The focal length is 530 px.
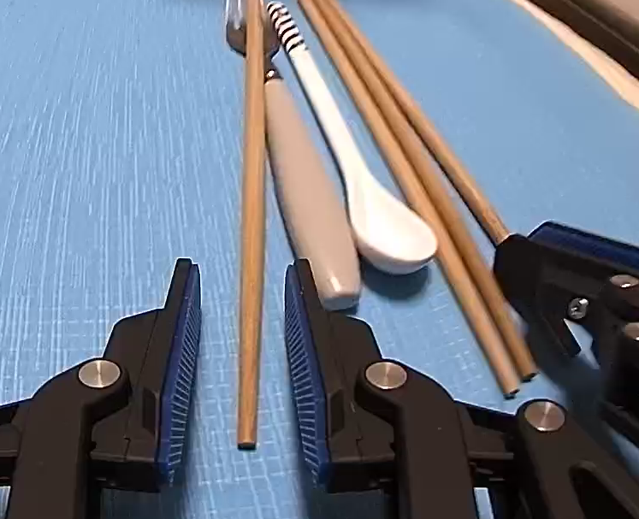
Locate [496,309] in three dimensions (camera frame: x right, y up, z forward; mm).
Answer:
(52, -16, 148)

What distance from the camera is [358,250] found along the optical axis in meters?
0.148

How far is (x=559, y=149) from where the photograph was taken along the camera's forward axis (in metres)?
0.215

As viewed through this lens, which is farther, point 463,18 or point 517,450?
point 463,18

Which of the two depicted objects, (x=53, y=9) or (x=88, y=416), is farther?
(x=53, y=9)

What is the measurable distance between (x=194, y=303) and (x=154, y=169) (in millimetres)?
67

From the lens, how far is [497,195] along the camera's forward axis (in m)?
0.187

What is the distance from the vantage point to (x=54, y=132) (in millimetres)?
166

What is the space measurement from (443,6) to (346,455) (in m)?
0.308

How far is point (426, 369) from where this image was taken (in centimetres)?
13.4

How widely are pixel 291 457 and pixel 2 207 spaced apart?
0.110m

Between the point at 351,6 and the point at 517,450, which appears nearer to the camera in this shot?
the point at 517,450

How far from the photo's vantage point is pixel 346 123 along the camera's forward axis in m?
0.197

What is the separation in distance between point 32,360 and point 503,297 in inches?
5.10

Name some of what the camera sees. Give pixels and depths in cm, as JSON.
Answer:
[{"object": "tan wooden chopstick", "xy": [252, 185], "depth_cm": 15.6}, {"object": "fork", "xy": [304, 177], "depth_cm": 15.7}, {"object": "white spoon", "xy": [363, 177], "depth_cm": 16.8}]

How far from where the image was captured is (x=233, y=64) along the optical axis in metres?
0.215

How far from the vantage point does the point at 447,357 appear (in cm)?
13.8

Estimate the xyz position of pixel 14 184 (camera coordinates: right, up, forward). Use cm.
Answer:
(-9.7, 2.1, 14.7)
